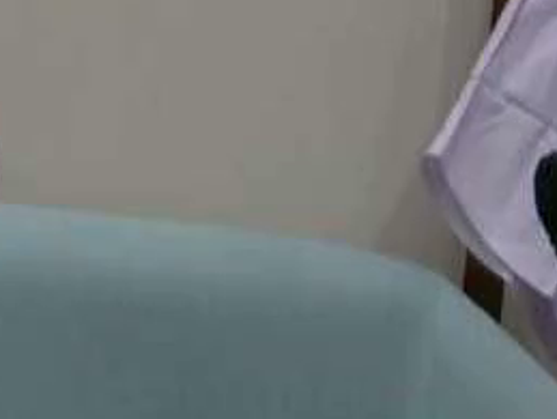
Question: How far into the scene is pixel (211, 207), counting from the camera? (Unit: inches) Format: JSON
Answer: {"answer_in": 29.8}

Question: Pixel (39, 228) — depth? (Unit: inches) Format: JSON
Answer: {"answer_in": 23.7}

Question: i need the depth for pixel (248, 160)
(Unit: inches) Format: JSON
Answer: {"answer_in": 30.6}

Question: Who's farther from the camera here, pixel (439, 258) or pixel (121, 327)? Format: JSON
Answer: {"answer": "pixel (439, 258)"}

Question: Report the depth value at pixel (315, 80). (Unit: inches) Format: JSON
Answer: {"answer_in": 32.3}

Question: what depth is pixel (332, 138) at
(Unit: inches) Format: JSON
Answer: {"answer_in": 33.2}

